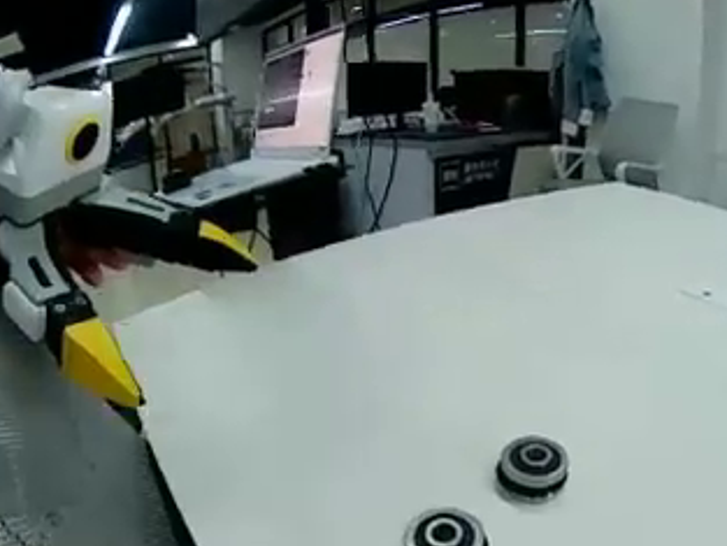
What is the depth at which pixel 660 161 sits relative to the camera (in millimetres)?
2064

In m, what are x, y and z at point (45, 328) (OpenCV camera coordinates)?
(-0.161, 0.018, 0.209)

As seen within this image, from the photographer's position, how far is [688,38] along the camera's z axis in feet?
6.174

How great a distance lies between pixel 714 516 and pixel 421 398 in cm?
23.2

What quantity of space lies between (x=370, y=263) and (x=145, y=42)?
5256 millimetres

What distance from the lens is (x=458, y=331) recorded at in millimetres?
466

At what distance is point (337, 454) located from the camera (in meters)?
0.321

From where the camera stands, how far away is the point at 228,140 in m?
4.506

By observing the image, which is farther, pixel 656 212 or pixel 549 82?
pixel 549 82

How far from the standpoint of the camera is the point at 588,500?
0.811ft

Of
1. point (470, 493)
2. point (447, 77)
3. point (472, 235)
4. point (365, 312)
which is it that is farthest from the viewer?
point (447, 77)

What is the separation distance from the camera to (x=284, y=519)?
10.62 inches

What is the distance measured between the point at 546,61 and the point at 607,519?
3586 mm

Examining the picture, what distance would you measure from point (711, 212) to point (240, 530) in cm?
109.5

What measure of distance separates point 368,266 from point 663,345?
0.384 meters

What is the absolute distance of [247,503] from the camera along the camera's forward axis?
0.285 meters

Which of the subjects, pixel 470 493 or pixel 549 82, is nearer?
pixel 470 493

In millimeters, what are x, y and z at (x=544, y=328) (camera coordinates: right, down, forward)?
(176, 52, 456)

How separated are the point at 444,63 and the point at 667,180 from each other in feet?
7.531

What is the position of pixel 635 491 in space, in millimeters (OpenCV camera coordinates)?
(165, 131, 247)

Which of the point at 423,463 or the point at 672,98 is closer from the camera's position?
the point at 423,463

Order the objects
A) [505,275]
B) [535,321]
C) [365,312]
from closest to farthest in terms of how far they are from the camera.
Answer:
[535,321]
[365,312]
[505,275]

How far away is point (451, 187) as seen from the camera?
228.7cm
